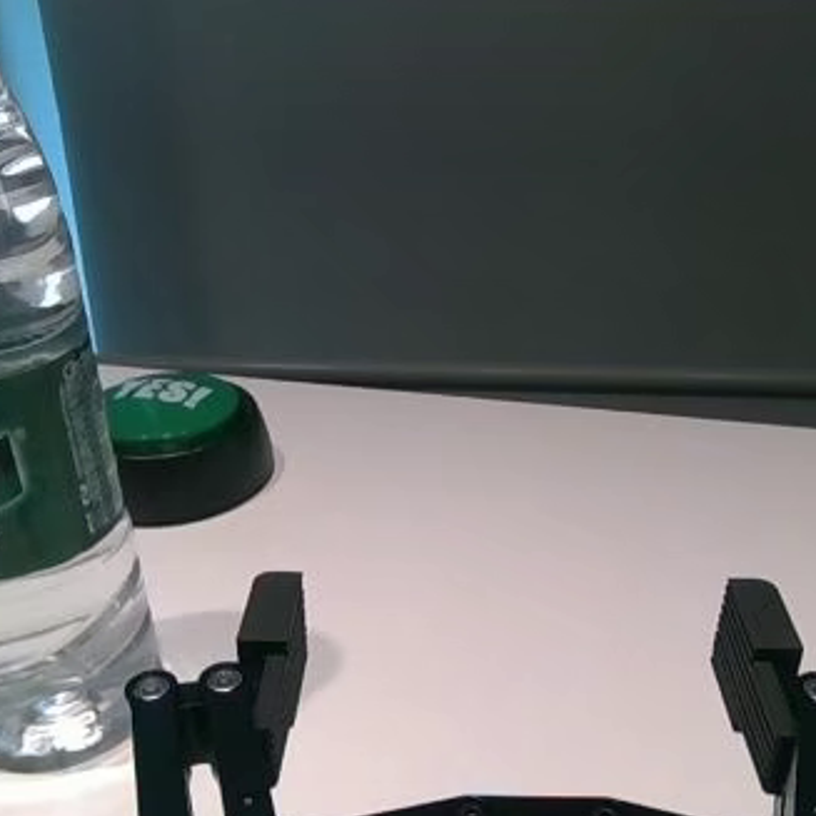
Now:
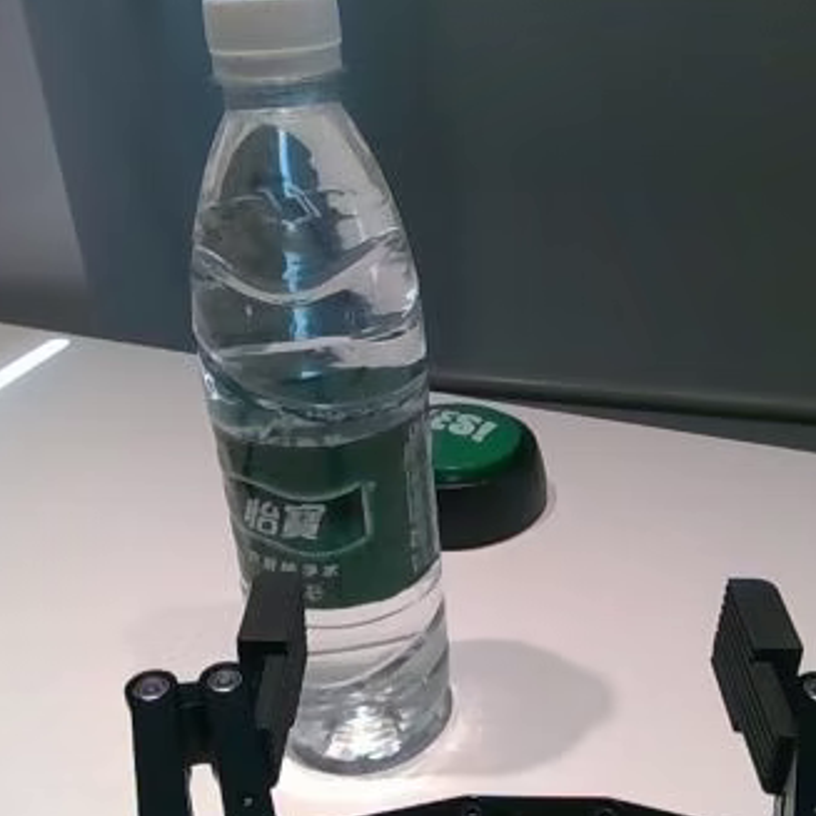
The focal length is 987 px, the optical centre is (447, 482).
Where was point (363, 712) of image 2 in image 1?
[62, 698]
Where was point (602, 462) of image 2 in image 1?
[337, 426]
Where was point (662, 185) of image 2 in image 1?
[398, 163]
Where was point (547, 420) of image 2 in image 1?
[273, 387]
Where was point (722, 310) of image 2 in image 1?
[466, 287]
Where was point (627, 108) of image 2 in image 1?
[357, 85]
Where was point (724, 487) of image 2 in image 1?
[455, 443]
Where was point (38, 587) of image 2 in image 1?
out of view
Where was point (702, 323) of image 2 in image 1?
[448, 300]
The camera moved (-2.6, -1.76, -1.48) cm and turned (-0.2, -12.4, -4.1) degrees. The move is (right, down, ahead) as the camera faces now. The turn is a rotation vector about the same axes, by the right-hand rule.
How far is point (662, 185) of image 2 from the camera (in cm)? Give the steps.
In image 1: (398, 163)
Lens distortion: small
With the camera's turn undone = (398, 163) rotated by (0.2, 12.4, 4.1) degrees = (637, 159)
Disparity in y = 159 − 185 = -26 px
Pixels from centre = 159 − 482 = -323 px
Depth = (focal length × move down − pixels from centre × move ahead) ÷ disparity = (987 × (-1.76) − (-323) × (-1.48)) ÷ (-26) = (-1737.12 − 478.04) ÷ (-26) = -2215.16 ÷ (-26) = 85.2 cm
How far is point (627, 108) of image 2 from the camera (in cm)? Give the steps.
In image 1: (357, 85)
Lens distortion: small
With the camera's turn undone = (357, 85) rotated by (0.2, 12.4, 4.1) degrees = (600, 80)
Disparity in y = 80 − 108 = -28 px
Pixels from centre = 80 − 482 = -402 px
Depth = (focal length × move down − pixels from centre × move ahead) ÷ disparity = (987 × (-1.76) − (-402) × (-1.48)) ÷ (-28) = (-1737.12 − 594.96) ÷ (-28) = -2332.08 ÷ (-28) = 83.3 cm
